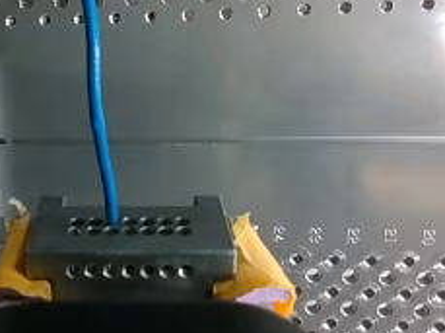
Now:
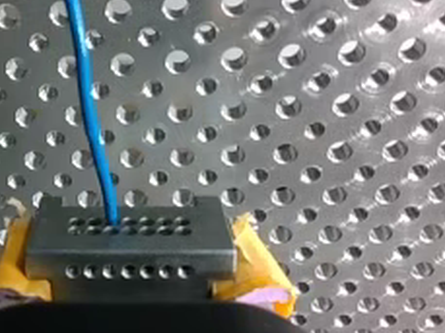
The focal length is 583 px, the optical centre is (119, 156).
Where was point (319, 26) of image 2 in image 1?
[362, 323]
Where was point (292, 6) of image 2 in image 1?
[345, 311]
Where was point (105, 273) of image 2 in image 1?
moved
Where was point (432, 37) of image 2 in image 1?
out of view
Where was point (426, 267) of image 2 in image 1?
out of view
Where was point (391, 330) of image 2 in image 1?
out of view
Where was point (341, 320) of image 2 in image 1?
out of view
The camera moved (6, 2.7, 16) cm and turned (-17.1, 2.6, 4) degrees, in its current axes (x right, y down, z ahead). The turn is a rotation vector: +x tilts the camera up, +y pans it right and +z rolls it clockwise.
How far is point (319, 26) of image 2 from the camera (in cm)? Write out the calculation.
In image 1: (362, 323)
Lens distortion: small
Without the rotation = (362, 323) rotated by (17.1, -2.6, -4) degrees = (328, 128)
Parallax in y = 128 - 26 = 102 px
Pixels from centre = 128 - 156 = -28 px
Depth = (focal length * move down - pixels from centre * move ahead) / parallax = (583 * 2.7 - (-28) * 16) / 102 = (1574.1 - (-448)) / 102 = 2022.1 / 102 = 19.8 cm
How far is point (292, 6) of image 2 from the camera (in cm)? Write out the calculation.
In image 1: (345, 311)
Lens distortion: small
Without the rotation = (345, 311) rotated by (17.1, -2.6, -4) degrees = (313, 118)
Parallax in y = 118 - 6 = 112 px
Pixels from centre = 118 - 156 = -38 px
Depth = (focal length * move down - pixels from centre * move ahead) / parallax = (583 * 2.7 - (-38) * 16) / 112 = (1574.1 - (-608)) / 112 = 2182.1 / 112 = 19.5 cm
